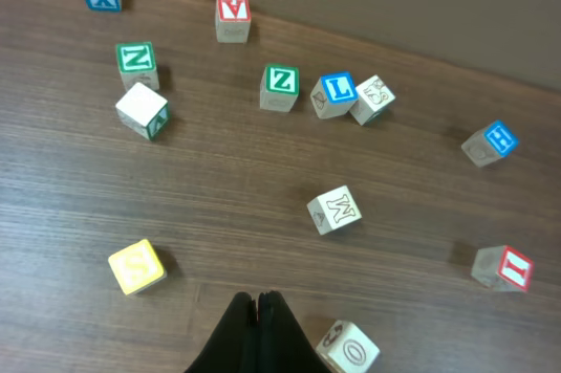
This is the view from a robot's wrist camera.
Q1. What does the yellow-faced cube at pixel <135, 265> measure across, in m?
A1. Probably around 0.031 m.

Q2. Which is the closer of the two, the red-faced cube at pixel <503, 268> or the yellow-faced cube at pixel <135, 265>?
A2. The yellow-faced cube, I think.

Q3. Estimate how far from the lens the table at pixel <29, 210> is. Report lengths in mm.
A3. Its depth is about 266 mm.

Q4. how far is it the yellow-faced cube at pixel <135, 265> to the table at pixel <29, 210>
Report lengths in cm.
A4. roughly 10.4 cm

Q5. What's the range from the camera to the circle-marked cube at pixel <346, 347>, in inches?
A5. The circle-marked cube at pixel <346, 347> sits about 9.7 in away.

